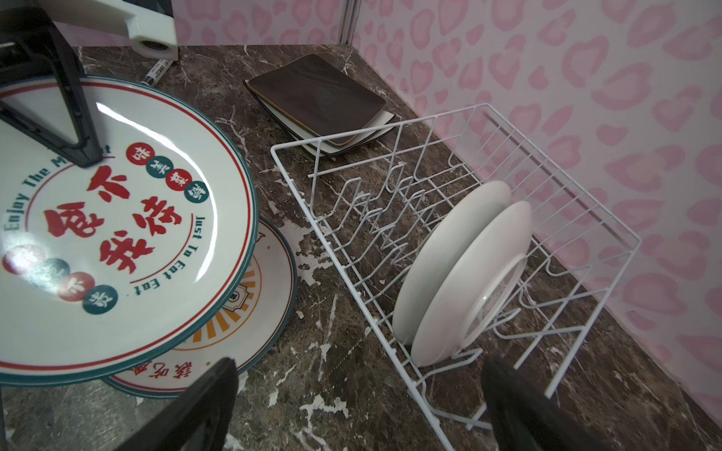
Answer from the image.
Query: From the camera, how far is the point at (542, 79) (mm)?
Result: 453
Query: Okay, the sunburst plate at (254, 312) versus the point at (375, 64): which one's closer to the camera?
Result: sunburst plate at (254, 312)
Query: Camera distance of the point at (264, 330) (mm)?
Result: 265
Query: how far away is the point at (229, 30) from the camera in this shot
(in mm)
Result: 598
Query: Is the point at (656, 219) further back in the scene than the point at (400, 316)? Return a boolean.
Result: True
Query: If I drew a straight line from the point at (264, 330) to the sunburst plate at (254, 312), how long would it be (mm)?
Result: 26
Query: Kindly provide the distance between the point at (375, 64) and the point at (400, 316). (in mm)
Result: 708
